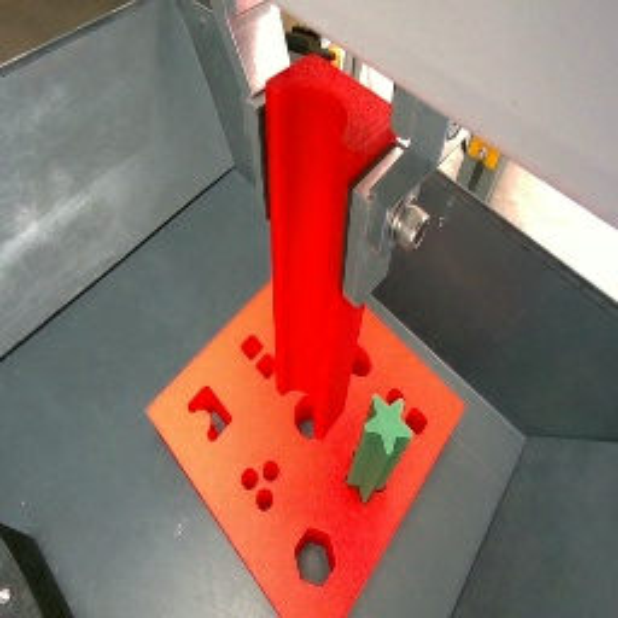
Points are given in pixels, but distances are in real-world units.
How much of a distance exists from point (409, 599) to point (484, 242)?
27.2cm

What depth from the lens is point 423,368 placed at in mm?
403

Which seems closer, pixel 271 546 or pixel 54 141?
pixel 271 546

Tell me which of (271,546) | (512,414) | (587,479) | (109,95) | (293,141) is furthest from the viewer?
(109,95)

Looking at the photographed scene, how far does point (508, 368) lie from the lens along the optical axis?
1.350ft

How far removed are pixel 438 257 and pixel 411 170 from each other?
328mm

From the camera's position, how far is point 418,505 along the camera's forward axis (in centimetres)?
39.0

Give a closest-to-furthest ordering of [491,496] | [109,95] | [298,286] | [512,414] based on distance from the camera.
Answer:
1. [298,286]
2. [491,496]
3. [512,414]
4. [109,95]

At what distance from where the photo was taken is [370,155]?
12.6 cm

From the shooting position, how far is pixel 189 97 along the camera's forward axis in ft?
1.840

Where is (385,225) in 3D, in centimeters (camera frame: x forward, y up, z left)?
(12.3, 2.0, -2.7)

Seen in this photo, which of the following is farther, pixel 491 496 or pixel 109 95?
pixel 109 95

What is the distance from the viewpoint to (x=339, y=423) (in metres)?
0.373

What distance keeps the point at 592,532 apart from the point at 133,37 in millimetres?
676

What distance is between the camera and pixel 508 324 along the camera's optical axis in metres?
0.395

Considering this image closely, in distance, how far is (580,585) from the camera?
302mm

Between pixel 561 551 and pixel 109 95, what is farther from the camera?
pixel 109 95

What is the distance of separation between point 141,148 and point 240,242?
0.168 metres

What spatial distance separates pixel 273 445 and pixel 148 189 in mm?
337

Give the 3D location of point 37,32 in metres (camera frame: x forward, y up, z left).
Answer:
(0.718, 0.399, 0.508)

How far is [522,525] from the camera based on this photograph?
0.360m

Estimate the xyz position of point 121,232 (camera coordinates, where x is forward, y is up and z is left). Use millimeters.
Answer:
(508, 77, 244)

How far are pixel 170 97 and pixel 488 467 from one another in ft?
1.815
